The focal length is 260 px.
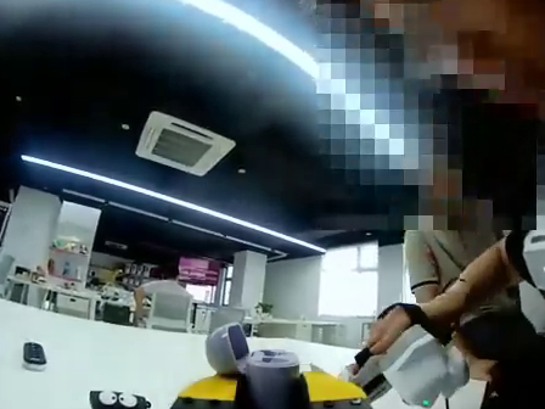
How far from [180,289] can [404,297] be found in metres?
3.911

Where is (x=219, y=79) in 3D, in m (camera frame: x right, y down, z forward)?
(-0.456, -1.130, 2.064)

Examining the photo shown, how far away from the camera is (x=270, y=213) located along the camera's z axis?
4543mm

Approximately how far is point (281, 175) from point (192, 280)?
186.9 cm

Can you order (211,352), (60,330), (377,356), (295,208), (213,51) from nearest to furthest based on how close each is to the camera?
1. (211,352)
2. (377,356)
3. (60,330)
4. (213,51)
5. (295,208)

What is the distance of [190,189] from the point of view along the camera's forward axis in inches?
151.86

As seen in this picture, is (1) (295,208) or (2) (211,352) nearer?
(2) (211,352)

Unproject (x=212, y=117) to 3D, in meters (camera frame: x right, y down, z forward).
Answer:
(-0.609, -0.918, 2.505)

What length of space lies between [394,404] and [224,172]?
3320 millimetres

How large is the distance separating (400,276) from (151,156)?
15.212 ft

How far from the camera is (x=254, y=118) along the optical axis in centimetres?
252.4

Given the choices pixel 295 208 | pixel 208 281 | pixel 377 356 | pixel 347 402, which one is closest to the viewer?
pixel 347 402

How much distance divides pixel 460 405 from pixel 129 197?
5.097 meters

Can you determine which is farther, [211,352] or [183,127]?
[183,127]

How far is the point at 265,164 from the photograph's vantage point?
3.257 m

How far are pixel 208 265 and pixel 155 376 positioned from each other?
10.394 feet

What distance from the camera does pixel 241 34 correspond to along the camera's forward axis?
1.653m

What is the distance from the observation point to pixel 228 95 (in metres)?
2.243

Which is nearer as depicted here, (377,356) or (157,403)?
(377,356)

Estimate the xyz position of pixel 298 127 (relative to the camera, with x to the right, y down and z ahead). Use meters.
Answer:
(0.270, -0.819, 2.605)

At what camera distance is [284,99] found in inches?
89.17

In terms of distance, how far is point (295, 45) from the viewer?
151.1 centimetres

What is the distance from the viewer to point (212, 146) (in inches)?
104.07
